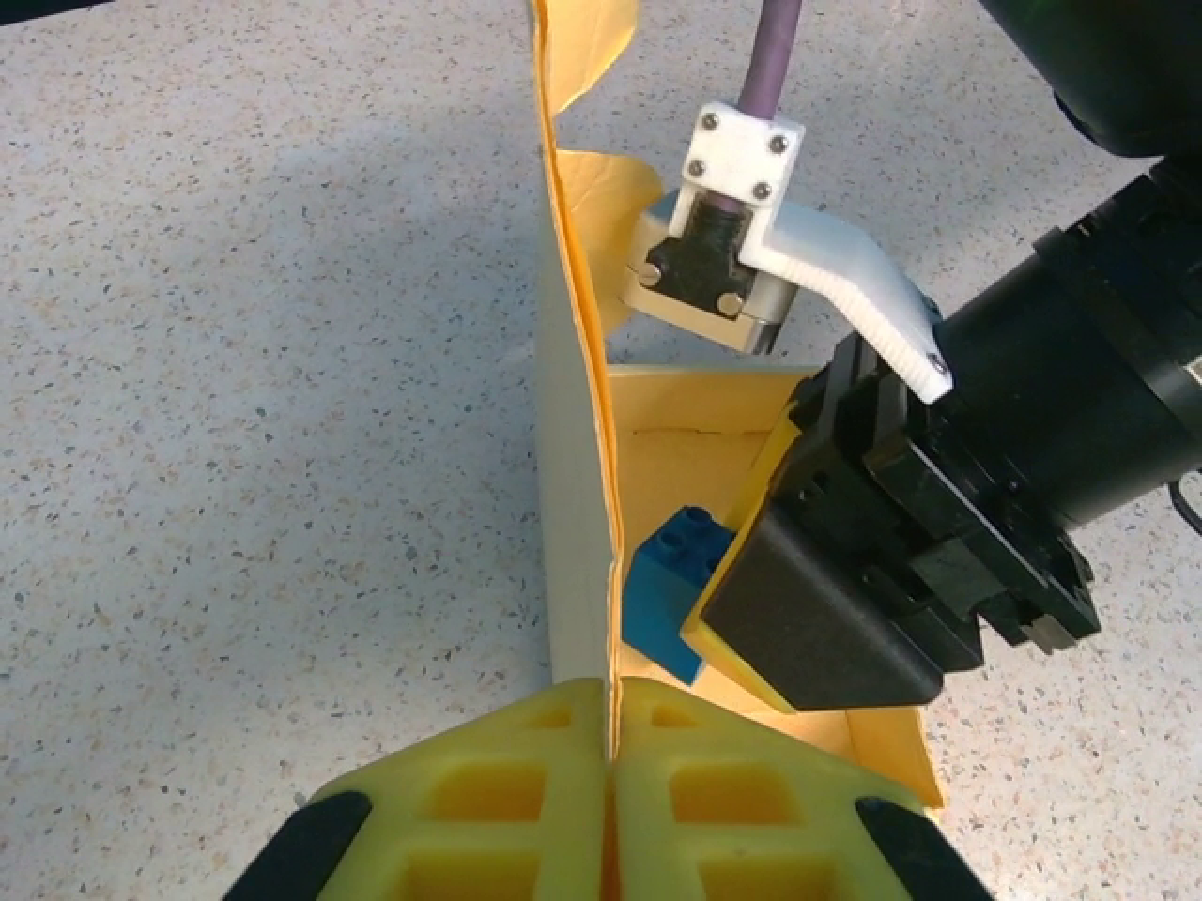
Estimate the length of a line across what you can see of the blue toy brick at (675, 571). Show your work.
True size ≈ 4.8 cm
Edges: (653, 660), (692, 507)
Size in pixels = sqrt((692 - 653)^2 + (660 - 507)^2) = 158 px
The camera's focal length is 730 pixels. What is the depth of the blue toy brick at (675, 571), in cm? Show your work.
Depth = focal length * true size / size in pixels = 730 * 4.8 / 158 = 22.2 cm
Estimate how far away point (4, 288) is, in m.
0.297
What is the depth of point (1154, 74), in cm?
11.2
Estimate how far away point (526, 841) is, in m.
0.057
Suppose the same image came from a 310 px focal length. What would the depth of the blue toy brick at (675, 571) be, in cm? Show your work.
Depth = focal length * true size / size in pixels = 310 * 4.8 / 158 = 9.4 cm
